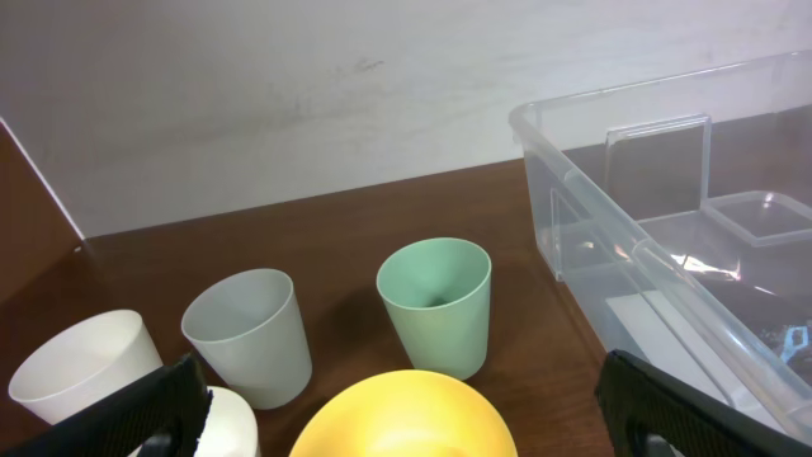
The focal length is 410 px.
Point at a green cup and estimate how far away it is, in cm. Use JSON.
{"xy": [435, 273], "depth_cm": 32.1}
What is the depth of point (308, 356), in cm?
32.2
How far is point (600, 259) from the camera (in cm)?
25.8
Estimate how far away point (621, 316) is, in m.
0.254
